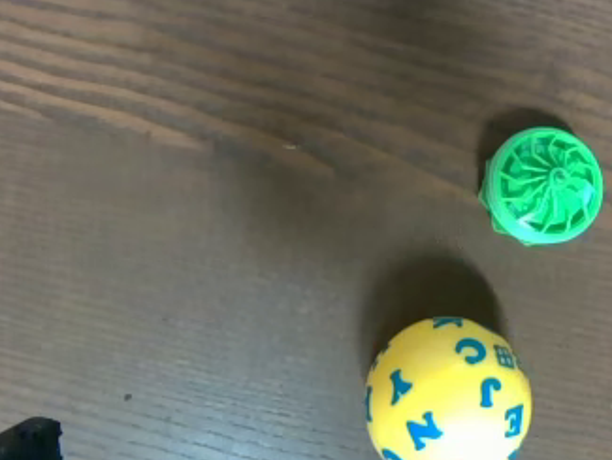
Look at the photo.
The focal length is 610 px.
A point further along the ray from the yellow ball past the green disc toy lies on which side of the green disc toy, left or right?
Right.
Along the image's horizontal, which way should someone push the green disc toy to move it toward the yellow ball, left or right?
Left.
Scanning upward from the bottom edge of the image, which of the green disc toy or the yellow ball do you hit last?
The green disc toy.
